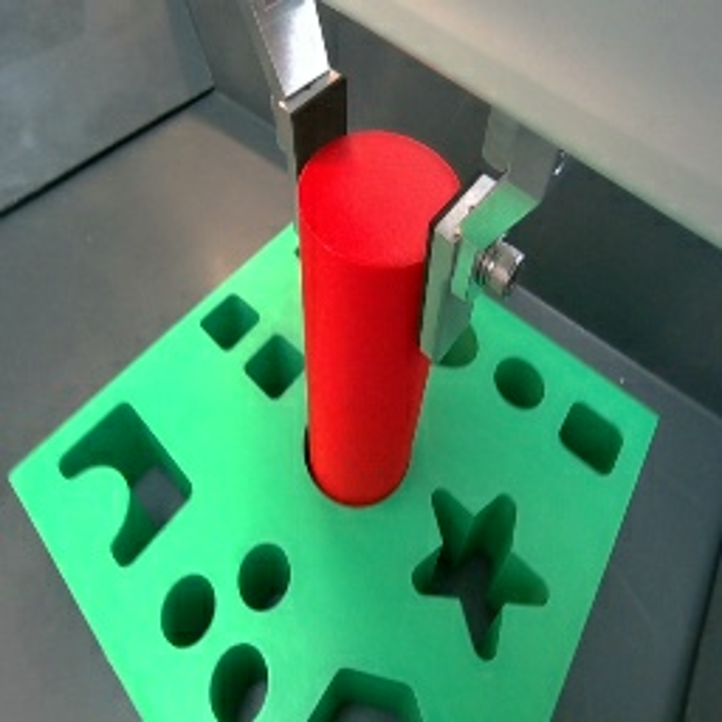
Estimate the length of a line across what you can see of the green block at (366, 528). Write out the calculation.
True size ≈ 25.1 cm
Edges: (68, 420), (588, 608)
Size in the image = √((588 - 68)² + (608 - 420)²) = 553 px
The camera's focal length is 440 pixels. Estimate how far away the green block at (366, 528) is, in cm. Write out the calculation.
Distance from the camera = focal length × true size / size in the image = 440 × 25.1 / 553 = 20.0 cm
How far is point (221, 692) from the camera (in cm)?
17.7
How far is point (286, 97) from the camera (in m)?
0.134
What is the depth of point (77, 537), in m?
0.193
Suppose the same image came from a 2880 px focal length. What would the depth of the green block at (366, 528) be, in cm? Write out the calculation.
Distance from the camera = focal length × true size / size in the image = 2880 × 25.1 / 553 = 130.7 cm
